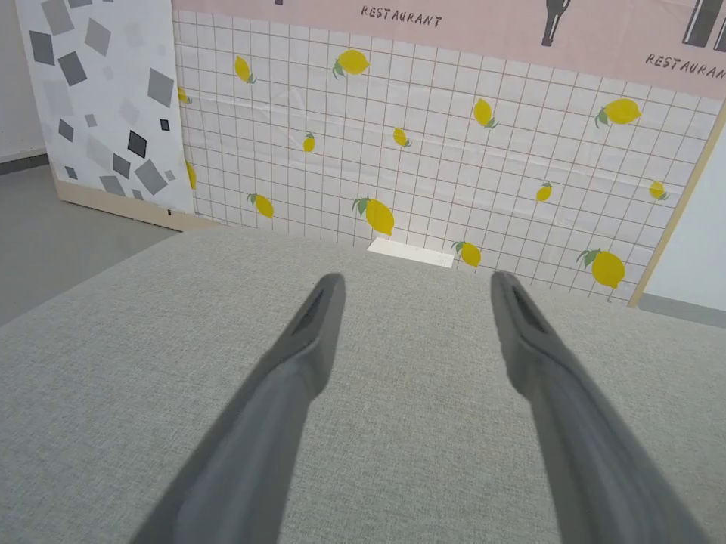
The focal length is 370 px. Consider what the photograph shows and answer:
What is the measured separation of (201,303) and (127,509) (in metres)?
0.170

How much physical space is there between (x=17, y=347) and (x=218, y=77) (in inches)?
30.68

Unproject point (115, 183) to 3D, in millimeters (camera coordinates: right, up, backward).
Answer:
(-695, 252, -1102)

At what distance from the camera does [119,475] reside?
0.206 m

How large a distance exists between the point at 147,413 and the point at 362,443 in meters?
0.131

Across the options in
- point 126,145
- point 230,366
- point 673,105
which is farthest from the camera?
point 126,145

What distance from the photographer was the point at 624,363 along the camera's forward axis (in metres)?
0.298

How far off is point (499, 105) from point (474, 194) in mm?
191

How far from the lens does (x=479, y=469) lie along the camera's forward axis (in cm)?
21.3

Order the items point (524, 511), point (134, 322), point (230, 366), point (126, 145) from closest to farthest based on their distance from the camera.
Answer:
point (524, 511)
point (230, 366)
point (134, 322)
point (126, 145)

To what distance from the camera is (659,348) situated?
1.052 ft

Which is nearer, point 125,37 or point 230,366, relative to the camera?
point 230,366

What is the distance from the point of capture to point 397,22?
709mm

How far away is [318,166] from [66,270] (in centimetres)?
63.8

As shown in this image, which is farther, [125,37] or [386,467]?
[125,37]

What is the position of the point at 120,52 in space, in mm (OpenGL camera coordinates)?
(-576, 523, -908)

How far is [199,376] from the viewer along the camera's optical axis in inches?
10.38

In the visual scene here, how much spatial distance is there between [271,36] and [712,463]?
3.130 feet

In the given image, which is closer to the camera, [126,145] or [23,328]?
[23,328]

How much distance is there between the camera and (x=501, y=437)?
230 mm

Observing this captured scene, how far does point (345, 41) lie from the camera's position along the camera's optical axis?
75.4 centimetres

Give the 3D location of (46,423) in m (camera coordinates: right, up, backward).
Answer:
(-0.182, -0.088, -0.230)

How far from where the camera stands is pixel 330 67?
78.6 cm
